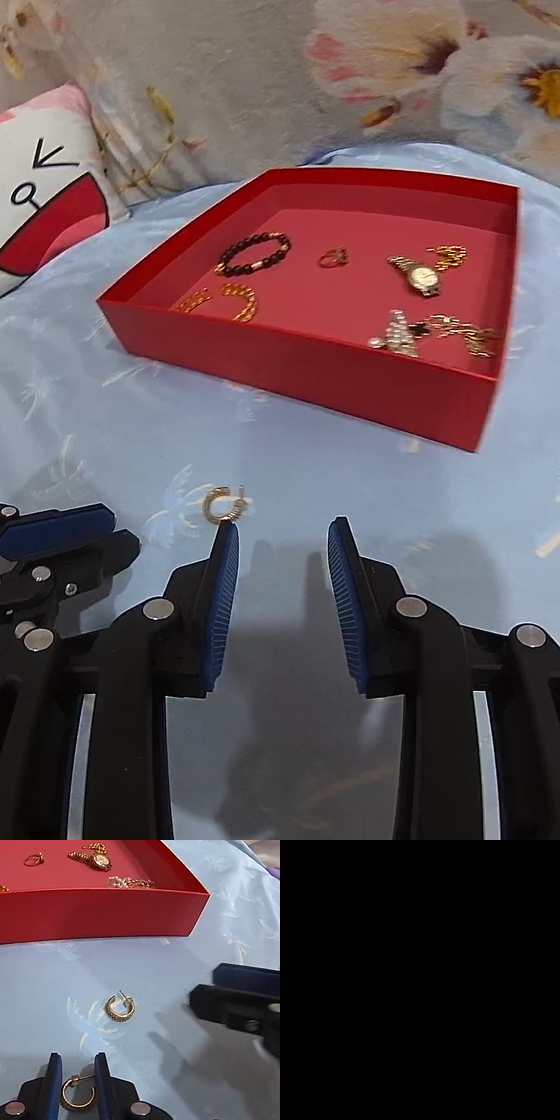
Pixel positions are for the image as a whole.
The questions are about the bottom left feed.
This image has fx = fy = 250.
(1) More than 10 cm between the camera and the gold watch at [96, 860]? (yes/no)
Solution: Yes.
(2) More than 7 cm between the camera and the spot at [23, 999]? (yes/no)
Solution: Yes.
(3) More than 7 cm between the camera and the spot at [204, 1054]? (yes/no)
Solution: Yes.
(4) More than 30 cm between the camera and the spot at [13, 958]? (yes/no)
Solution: No.
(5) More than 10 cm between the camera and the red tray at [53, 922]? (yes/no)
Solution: Yes.
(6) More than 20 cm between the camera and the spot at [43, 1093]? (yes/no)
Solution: No.
